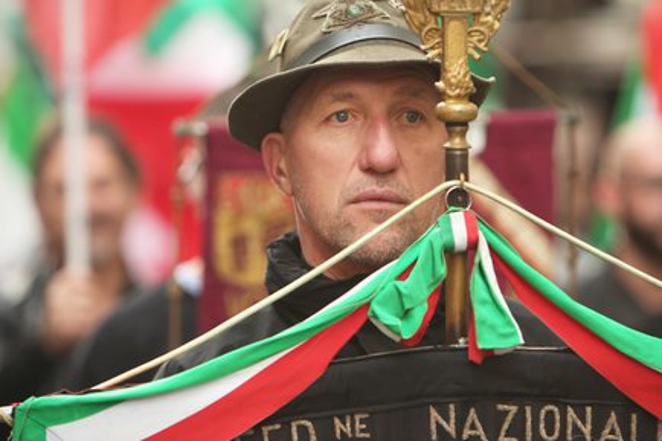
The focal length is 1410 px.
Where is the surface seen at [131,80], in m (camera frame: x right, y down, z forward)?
(-1.17, -0.82, 8.33)

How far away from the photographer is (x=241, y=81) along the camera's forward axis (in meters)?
5.00

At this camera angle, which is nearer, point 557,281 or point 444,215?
point 444,215

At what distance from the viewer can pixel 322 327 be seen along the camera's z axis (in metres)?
2.86

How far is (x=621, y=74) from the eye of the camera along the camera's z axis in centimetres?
2484

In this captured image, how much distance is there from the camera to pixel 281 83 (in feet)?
11.2

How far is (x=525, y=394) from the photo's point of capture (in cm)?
283

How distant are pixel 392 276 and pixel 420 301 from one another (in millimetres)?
77

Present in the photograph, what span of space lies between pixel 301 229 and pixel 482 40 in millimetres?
864

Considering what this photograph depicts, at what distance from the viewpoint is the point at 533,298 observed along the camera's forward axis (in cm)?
287

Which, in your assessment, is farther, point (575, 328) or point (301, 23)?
point (301, 23)

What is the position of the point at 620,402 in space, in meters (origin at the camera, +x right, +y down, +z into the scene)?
(0.58, 0.37, 2.85)

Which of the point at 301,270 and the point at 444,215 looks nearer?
the point at 444,215

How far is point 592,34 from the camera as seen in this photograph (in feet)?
83.3

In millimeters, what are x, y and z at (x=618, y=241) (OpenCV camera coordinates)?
(1969, 146, 9631)

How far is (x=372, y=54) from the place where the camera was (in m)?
3.20

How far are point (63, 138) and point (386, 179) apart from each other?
4487 millimetres

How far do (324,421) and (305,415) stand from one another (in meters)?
0.04

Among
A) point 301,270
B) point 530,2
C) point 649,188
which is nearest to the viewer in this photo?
point 301,270

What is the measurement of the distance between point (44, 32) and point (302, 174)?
4.30m

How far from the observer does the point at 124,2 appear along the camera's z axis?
7.36m

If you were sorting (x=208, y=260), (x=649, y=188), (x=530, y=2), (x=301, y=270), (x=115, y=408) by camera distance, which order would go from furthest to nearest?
1. (x=530, y=2)
2. (x=649, y=188)
3. (x=208, y=260)
4. (x=301, y=270)
5. (x=115, y=408)

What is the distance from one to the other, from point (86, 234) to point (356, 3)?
421cm
